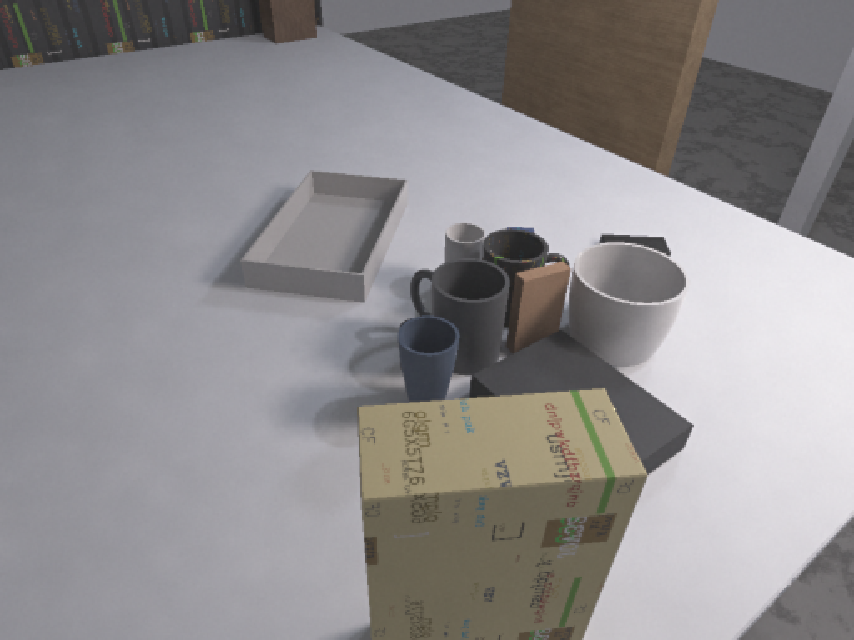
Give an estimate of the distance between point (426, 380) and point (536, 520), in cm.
27.6 cm
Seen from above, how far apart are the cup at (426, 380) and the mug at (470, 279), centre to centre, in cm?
8.5 cm
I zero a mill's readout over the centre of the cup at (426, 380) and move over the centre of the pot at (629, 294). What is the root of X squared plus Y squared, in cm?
23.1 cm
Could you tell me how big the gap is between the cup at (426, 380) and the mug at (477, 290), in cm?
2.0 cm
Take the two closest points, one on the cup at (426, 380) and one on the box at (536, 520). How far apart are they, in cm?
18.0 cm
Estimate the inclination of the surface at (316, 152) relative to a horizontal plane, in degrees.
0°
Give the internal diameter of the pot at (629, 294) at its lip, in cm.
10.7 cm
